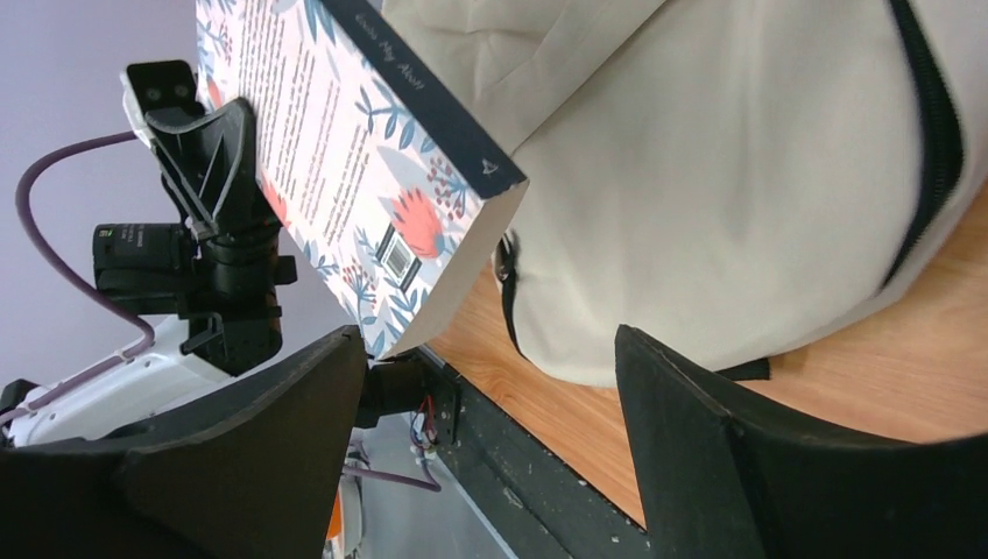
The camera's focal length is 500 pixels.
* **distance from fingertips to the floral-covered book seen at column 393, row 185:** 77 millimetres
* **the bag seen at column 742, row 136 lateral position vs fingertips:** Right 108 millimetres
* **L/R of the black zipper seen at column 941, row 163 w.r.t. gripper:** Right
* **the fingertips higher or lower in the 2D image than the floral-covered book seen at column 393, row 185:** Lower
